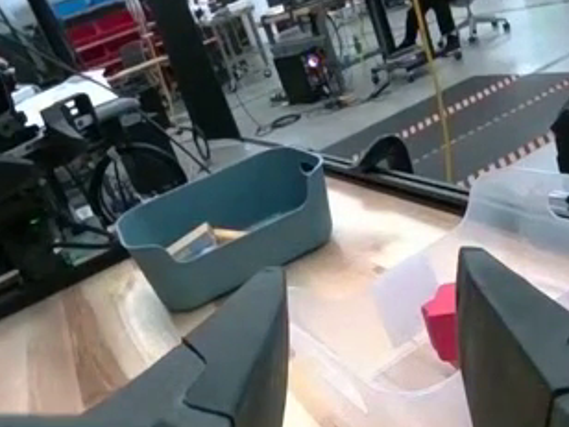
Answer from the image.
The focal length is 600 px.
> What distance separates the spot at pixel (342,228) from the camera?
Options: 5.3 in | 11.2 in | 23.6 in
23.6 in
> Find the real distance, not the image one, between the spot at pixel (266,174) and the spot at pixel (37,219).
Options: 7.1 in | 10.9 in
10.9 in
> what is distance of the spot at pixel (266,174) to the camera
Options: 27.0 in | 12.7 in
27.0 in
